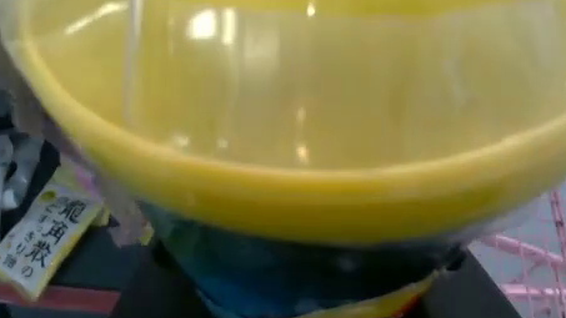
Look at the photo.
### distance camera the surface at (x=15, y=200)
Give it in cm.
64.6 cm

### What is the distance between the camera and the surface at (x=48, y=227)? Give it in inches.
23.5 in

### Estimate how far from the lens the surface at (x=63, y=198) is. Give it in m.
0.628 m

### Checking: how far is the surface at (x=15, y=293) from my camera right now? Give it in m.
0.595 m

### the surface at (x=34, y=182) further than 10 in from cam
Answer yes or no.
yes

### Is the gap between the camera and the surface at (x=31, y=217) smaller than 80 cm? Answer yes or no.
yes

